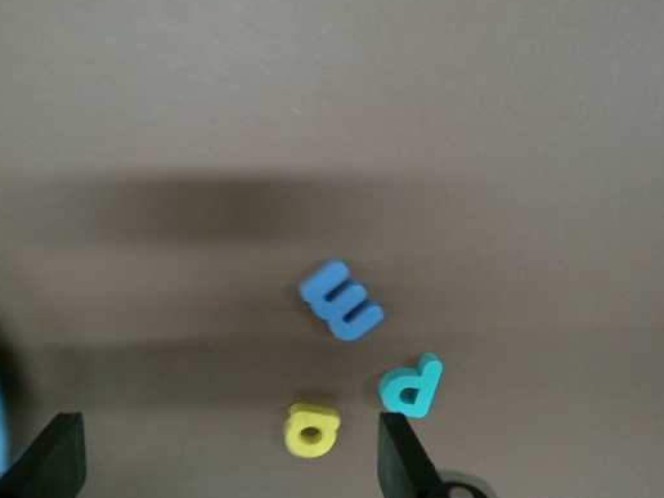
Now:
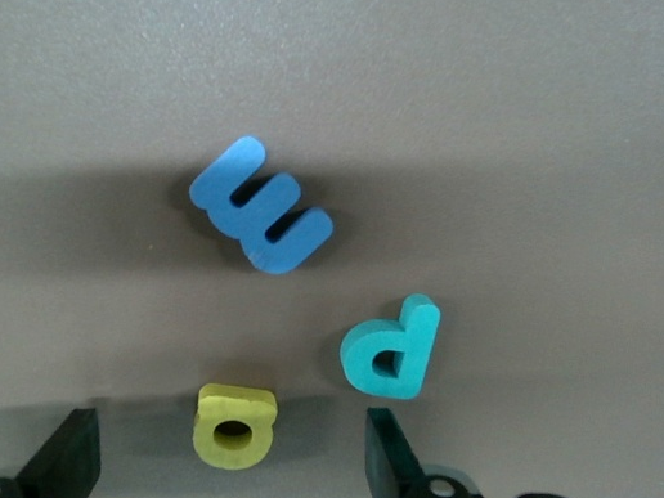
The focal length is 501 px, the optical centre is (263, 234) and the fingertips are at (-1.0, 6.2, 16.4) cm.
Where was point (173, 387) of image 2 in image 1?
[275, 404]
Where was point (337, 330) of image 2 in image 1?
[379, 373]
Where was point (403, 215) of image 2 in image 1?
[425, 307]
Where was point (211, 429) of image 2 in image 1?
[297, 431]
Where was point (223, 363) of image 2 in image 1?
[307, 390]
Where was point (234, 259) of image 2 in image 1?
[322, 329]
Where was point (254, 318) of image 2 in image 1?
[329, 364]
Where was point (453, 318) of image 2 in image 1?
[450, 369]
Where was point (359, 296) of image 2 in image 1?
[394, 353]
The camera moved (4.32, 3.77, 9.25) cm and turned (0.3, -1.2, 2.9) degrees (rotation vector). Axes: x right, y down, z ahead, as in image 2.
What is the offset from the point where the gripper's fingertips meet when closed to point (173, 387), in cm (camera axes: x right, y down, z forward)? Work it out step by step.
Same point in image 1: (275, 404)
Lens distortion: small
Without the rotation = (275, 404) rotated by (-0.3, 1.2, -2.9) degrees = (294, 406)
Disparity in x = 294 - 173 = 121 px
Pixels from centre = 294 - 263 = 31 px
Depth = (focal length * move right - pixels from centre * move ahead) / disparity = (501 * 4.32 - 31 * 9.25) / 121 = (2164.32 - 286.75) / 121 = 1877.57 / 121 = 15.5 cm
Right of the camera = (x - centre x) * depth / focal length = (173 - 263) * 15.5 / 501 = -2.8 cm
Down from the camera = (y - centre y) * depth / focal length = (387 - 234) * 15.5 / 501 = 4.7 cm
Offset = (right, down, depth) - fingertips = (-2.8, 4.7, 15.5) - (-1.0, 6.2, 16.4) = (-1.8, -1.5, -0.9) cm
Between the fingers? maybe
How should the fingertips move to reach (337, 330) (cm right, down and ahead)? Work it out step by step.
Same point in image 1: (379, 373)
Lens distortion: small
Without the rotation = (379, 373) rotated by (-0.3, 1.2, -2.9) degrees = (397, 370)
Disparity in x = 397 - 337 = 60 px
Pixels from centre = 397 - 263 = 134 px
Depth = (focal length * move right - pixels from centre * move ahead) / disparity = (501 * 4.32 - 134 * 9.25) / 60 = (2164.32 - 1239.5) / 60 = 924.82 / 60 = 15.4 cm
Right of the camera = (x - centre x) * depth / focal length = (337 - 263) * 15.4 / 501 = 2.3 cm
Down from the camera = (y - centre y) * depth / focal length = (330 - 234) * 15.4 / 501 = 3.0 cm
Offset = (right, down, depth) - fingertips = (2.3, 3.0, 15.4) - (-1.0, 6.2, 16.4) = (3.3, -3.2, -1.0) cm
Between the fingers? no
